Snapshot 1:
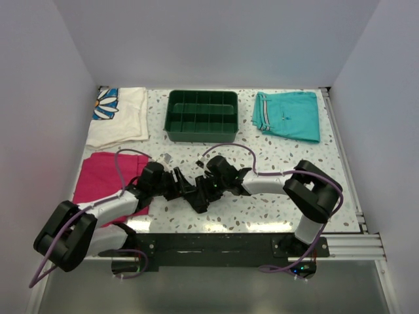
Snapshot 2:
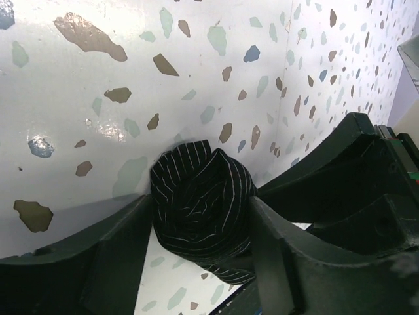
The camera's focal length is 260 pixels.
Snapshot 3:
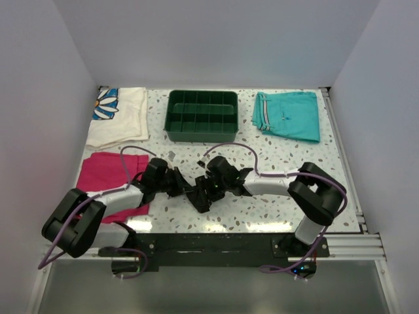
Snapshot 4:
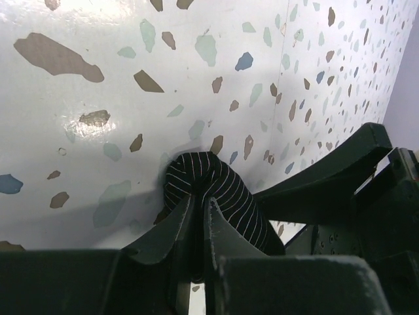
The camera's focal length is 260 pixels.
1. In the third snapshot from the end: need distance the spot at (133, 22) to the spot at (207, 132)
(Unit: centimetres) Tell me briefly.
roughly 8.1 cm
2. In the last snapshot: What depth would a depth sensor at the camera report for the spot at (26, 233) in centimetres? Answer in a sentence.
It's roughly 10.7 cm from the lens.
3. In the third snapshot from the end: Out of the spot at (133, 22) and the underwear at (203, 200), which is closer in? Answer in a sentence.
The spot at (133, 22) is the nearer one.
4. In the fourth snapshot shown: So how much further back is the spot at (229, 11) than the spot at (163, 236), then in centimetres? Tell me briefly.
Approximately 6.6 cm.
